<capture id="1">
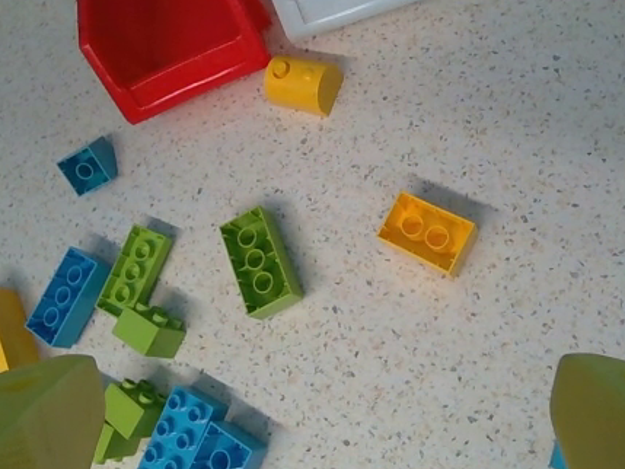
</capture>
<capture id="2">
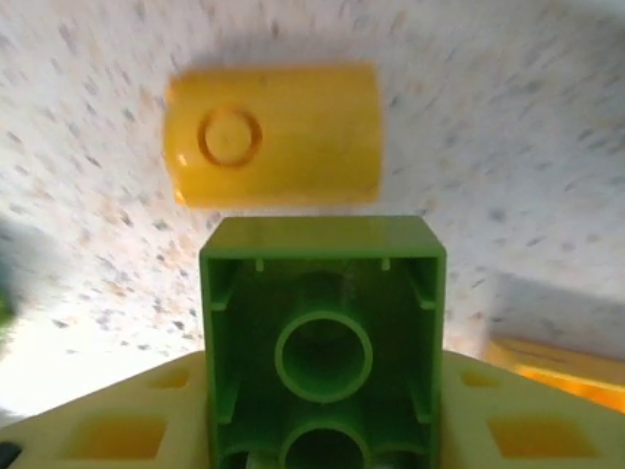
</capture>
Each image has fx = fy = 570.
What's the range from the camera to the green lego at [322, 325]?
0.079 m

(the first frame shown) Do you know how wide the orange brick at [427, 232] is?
0.031 m

